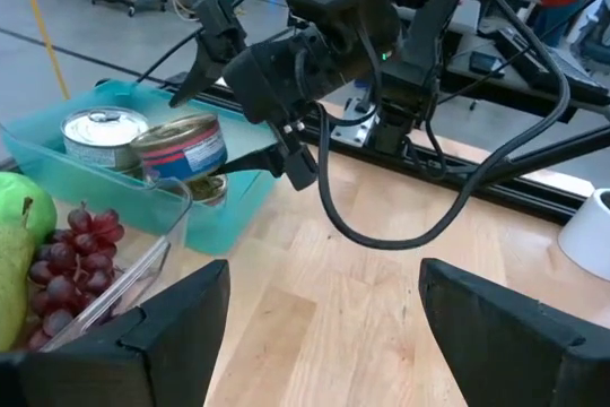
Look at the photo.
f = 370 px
[request] Based on this photo, what's the distance between the blue-labelled can at (180, 147) and the silver-topped can at (102, 128) in centimeters? Round it.
[reply] 11
[request] How far off is the silver-topped can at (102, 128) from whoever took this picture in centimeters? Round it.
[reply] 38
[request] I need the width of the blue-labelled can at (180, 147). [centimeters] Round it.
[reply] 8
